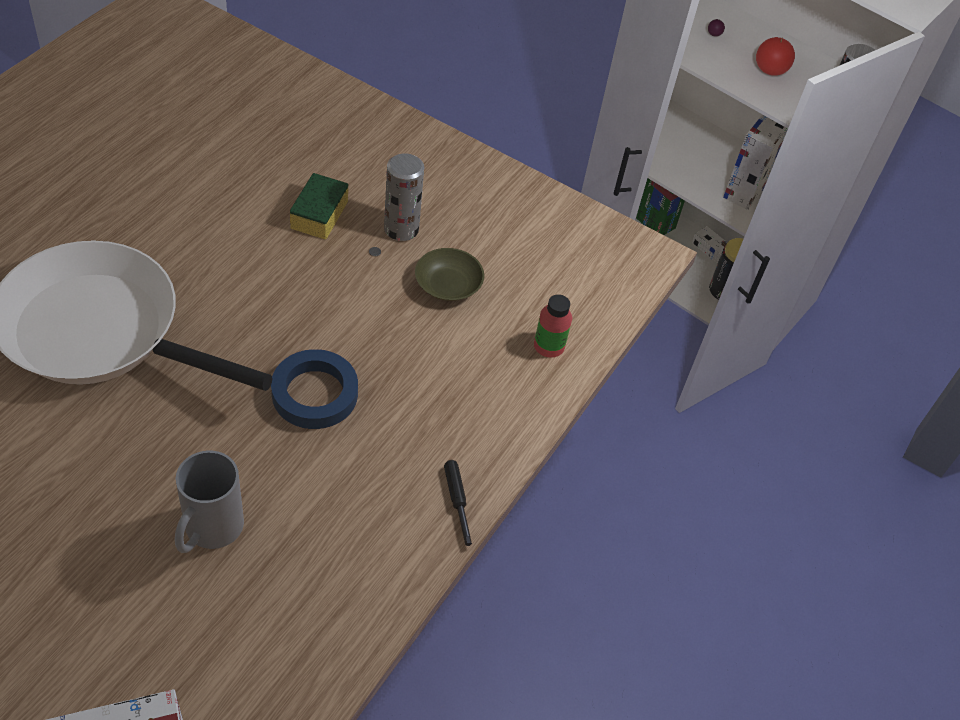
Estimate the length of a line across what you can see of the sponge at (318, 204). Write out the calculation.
Actual size ≈ 6.7 cm
Edge pixels: (300, 194), (338, 216)
Size in pixels = √((338 - 300)² + (216 - 194)²) = 44 px
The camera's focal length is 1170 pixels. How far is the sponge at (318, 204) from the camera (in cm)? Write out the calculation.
Depth = focal length · actual size / size in pixels = 1170 · 6.7 / 44 = 178.2 cm
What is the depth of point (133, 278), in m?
1.637
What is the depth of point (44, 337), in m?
1.567
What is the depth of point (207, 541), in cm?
139.2
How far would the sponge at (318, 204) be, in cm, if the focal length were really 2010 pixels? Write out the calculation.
Depth = focal length · actual size / size in pixels = 2010 · 6.7 / 44 = 306.1 cm
